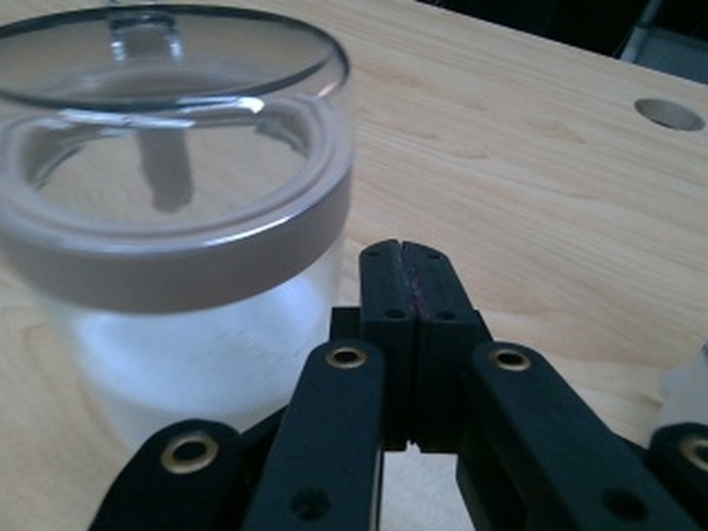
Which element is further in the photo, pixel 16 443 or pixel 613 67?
pixel 613 67

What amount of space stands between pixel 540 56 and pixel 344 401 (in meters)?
0.427

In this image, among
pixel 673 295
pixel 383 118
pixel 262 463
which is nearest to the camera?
pixel 262 463

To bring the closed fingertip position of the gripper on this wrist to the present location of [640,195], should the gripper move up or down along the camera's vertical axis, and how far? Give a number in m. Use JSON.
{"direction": "up", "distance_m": 0.046}

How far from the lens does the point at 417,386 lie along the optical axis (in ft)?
0.267

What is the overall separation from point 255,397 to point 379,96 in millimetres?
240

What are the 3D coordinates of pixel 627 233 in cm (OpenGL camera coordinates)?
(14.1, 1.6, -24.4)

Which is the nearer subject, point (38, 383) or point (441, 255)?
point (441, 255)

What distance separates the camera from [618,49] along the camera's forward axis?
137.2 centimetres

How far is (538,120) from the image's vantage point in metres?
0.324

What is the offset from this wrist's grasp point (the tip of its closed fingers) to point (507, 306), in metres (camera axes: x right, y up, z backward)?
(0.055, -0.011, -0.090)

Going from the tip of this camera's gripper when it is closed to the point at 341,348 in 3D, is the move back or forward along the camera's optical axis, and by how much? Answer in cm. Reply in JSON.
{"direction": "back", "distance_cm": 3.7}

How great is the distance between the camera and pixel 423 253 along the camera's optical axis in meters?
0.108

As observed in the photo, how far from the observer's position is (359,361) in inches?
2.87

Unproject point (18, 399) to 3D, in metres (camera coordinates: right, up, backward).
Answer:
(-0.108, -0.043, -0.155)

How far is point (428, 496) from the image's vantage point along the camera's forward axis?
144mm

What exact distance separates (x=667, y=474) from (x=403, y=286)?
0.161ft

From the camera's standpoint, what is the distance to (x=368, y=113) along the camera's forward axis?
308 millimetres

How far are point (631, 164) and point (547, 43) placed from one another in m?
0.195

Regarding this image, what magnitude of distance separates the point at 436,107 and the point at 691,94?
0.226 m

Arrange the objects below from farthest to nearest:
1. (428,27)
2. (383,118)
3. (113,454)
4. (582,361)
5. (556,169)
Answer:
(428,27)
(383,118)
(556,169)
(582,361)
(113,454)

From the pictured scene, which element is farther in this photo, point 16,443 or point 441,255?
point 16,443

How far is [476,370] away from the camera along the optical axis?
7.0 cm

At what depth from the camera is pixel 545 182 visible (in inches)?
10.69

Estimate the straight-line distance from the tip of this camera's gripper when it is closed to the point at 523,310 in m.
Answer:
0.108

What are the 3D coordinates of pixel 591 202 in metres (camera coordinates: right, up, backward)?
(0.131, 0.035, -0.262)

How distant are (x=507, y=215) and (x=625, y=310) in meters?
0.072
